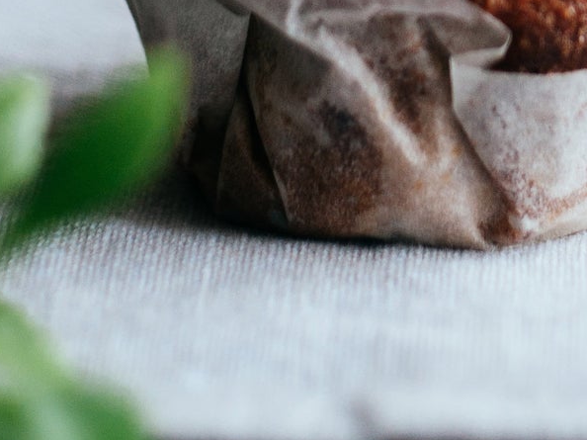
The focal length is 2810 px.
Q: How far does the camera sit from the parchment paper wrapper at (416, 53) (centimetres)?
A: 31.2
Q: What distance is the green leaf at (108, 148) from the camera at (centimetres)?
A: 26.8
Q: The green leaf at (108, 148) length (centimetres)?
A: 2.4
Q: Calculate the distance from the parchment paper wrapper at (416, 53) to the green leaf at (108, 148). In centimetres, please.
A: 5.2
